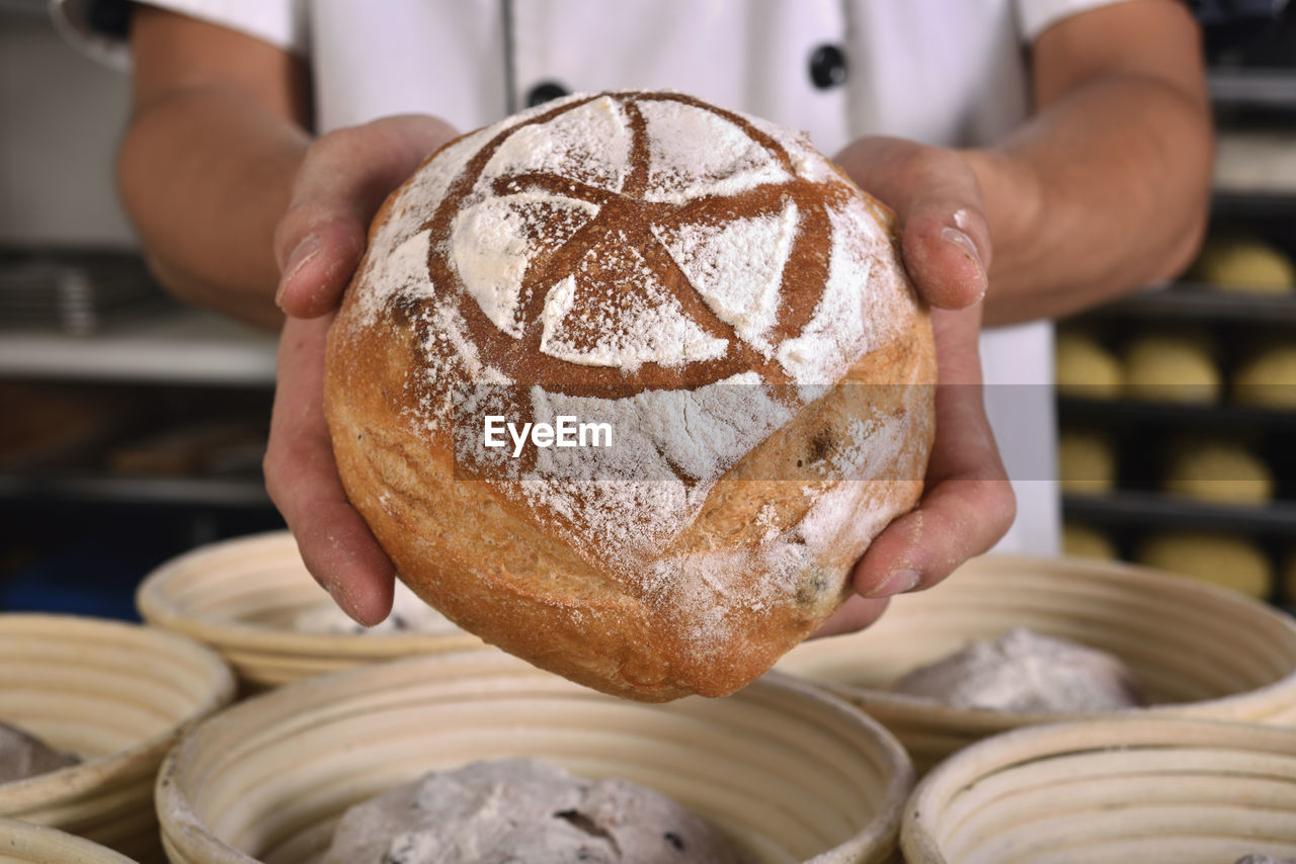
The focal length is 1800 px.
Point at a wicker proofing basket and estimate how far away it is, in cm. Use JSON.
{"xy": [264, 611], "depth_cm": 85.5}
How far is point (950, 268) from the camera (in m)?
0.583
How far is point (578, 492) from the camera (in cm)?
55.1
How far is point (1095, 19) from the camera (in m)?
0.928
